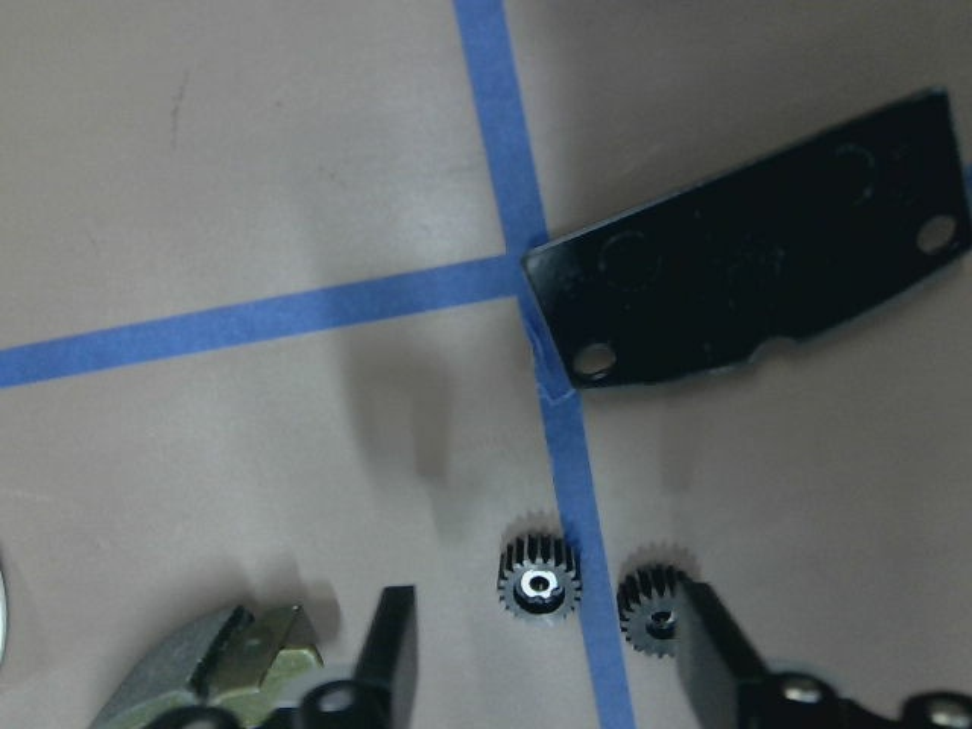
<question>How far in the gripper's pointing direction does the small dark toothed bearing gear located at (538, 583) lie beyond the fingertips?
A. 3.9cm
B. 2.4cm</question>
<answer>B. 2.4cm</answer>
